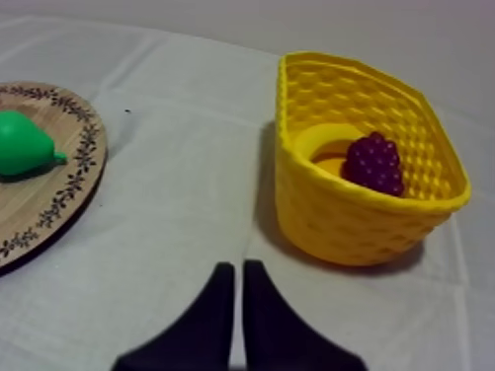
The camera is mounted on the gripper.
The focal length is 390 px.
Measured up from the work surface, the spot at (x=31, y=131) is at 1.7 inches.
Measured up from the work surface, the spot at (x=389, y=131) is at 1.7 inches.
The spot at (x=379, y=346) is 0.0 inches above the work surface.
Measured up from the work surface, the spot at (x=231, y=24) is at 1.3 inches.
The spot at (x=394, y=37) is 3.5 inches above the work surface.
